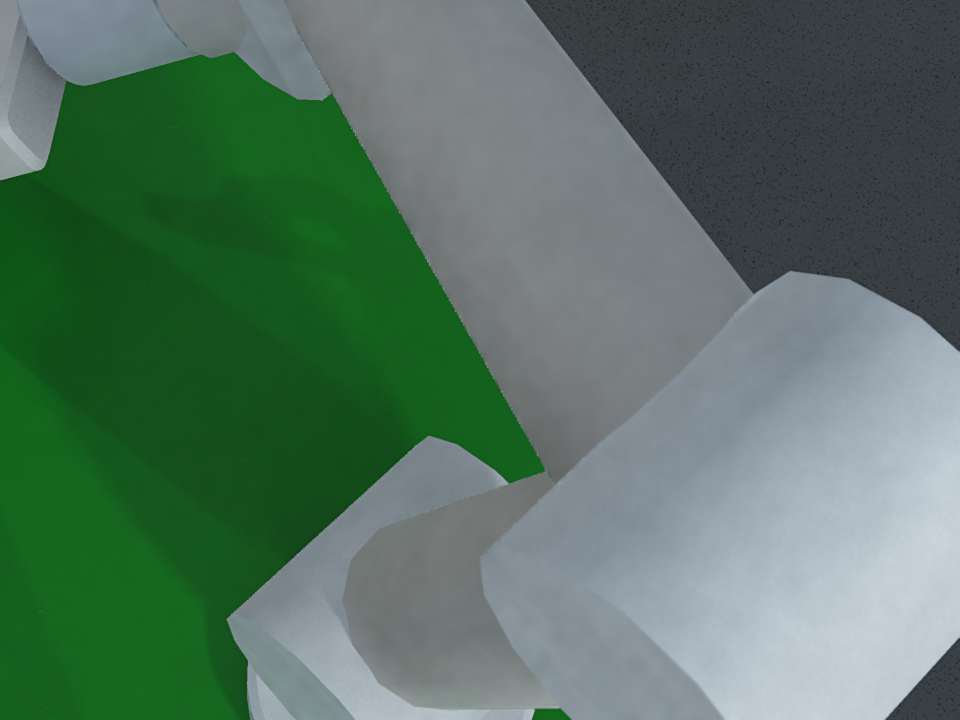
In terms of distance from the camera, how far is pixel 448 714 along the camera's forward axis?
2.500 ft

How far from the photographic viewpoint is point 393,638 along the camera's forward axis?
0.694 m

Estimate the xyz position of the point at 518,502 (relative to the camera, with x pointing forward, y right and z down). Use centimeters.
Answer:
(59.6, 1.1, 4.2)

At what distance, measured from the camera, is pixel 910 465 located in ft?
1.538

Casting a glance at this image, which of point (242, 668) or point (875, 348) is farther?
point (242, 668)

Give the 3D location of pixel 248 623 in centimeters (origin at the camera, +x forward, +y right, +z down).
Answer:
(76.6, -8.7, 9.9)

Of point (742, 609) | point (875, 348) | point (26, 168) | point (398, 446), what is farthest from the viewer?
point (398, 446)

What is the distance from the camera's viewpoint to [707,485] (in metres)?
0.465

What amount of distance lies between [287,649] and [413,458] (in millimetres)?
97

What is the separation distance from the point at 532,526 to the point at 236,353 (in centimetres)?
50.9

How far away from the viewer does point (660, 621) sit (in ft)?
1.468

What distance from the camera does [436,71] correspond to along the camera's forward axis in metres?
0.639

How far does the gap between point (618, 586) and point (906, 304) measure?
151.1cm

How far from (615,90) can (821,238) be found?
0.244m

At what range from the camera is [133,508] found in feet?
3.065

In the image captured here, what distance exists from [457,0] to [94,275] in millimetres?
366

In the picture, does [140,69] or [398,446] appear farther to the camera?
[398,446]

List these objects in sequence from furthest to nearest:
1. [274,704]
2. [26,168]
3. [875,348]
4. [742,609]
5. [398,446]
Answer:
1. [398,446]
2. [274,704]
3. [26,168]
4. [875,348]
5. [742,609]

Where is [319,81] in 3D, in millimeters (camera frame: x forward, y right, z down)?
(781, -61, -107)

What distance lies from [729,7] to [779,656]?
1.634m

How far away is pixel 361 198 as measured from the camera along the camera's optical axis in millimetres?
1008

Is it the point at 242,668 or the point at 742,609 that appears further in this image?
the point at 242,668

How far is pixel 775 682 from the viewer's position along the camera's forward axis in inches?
17.76
